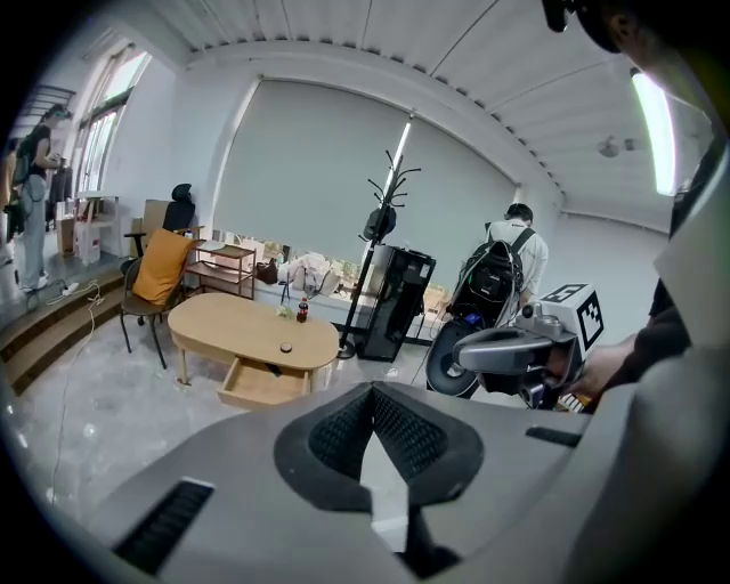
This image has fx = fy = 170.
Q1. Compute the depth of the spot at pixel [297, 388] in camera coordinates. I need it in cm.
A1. That's 72.4 centimetres.

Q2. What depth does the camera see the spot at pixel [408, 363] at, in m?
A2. Roughly 1.721 metres.

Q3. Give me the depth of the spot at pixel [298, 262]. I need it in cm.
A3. Close to 166.6 centimetres.

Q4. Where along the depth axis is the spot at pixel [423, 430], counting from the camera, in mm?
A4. 63 millimetres, roughly.

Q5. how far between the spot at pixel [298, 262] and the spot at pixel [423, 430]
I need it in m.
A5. approx 1.799 metres

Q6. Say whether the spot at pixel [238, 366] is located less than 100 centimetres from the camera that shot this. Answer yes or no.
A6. yes

